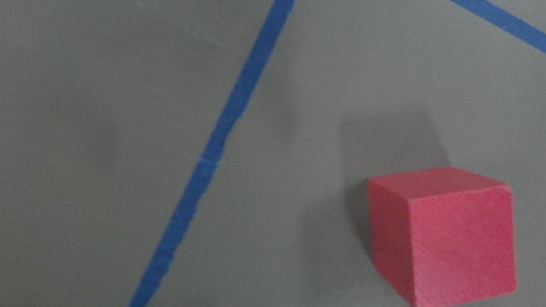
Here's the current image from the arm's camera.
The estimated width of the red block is 2.6 inches.
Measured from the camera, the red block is 7.6 inches away.
